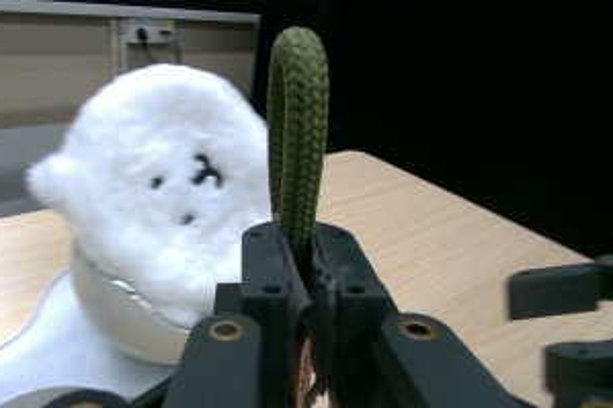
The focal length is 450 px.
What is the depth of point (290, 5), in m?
1.393
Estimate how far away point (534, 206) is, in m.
1.013
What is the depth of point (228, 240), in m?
0.257
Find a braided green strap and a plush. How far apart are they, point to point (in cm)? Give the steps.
Braided green strap: at (298, 62), depth: about 8.4 cm
Plush: at (150, 181), depth: about 24.6 cm
Difference across the image: about 6.7 cm
Depth difference = 24.6 - 8.4 = 16.2 cm
Distance = sqrt(difference across the image^2 + depth difference^2) = sqrt(6.7^2 + 16.2^2) = 17.5 cm
